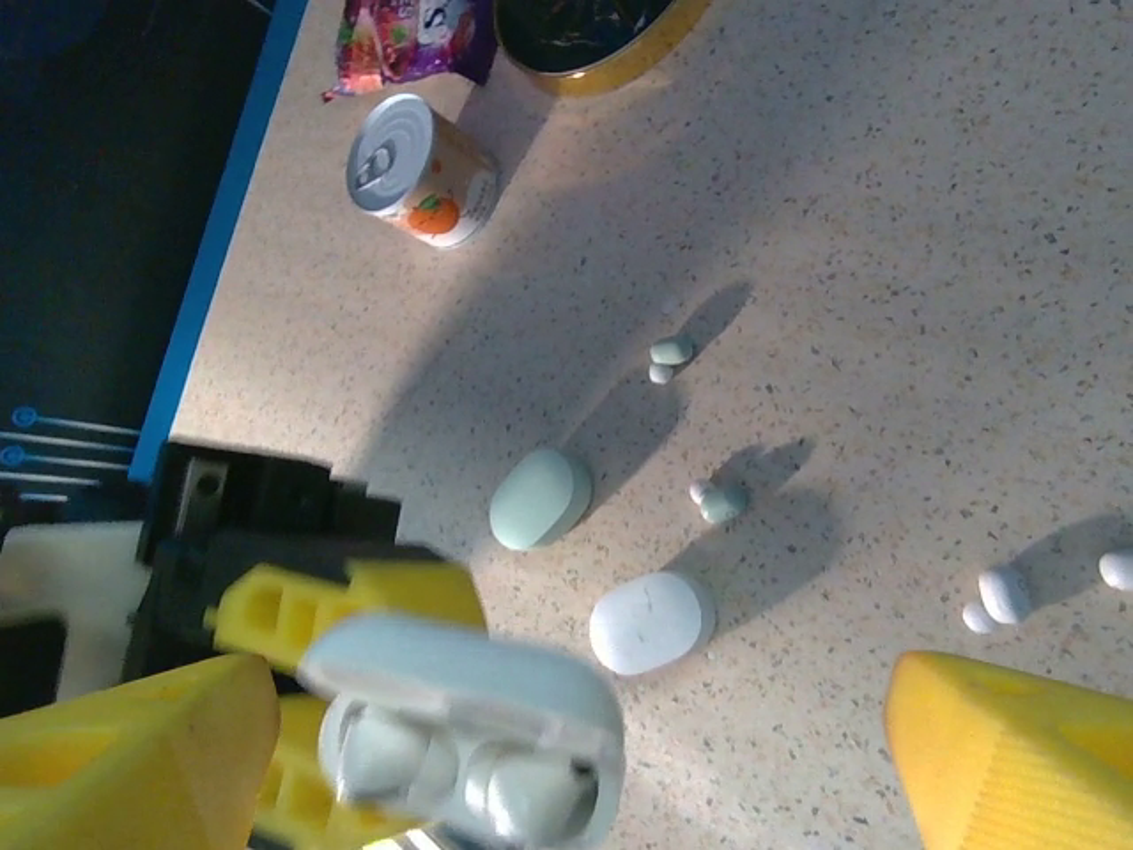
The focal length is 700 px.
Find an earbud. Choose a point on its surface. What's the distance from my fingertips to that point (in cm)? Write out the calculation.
Where the fingertips would meet: at (579, 689), depth ≈ 9.3 cm
Earbud: at (537, 797), depth ≈ 11.8 cm
Ahead = object depth - fingertip depth = 11.8 - 9.3 = 2.5 cm
Right of the fingertips ≈ -0.7 cm
Down from the fingertips ≈ 2.8 cm
Total distance = √(ahead² + right² + down²) = √(2.5² + (-0.7)² + 2.8²) = 3.8 cm
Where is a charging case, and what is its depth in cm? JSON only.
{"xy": [470, 698], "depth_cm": 11.5}
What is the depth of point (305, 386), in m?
0.527
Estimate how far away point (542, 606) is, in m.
0.376
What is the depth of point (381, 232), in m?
0.505
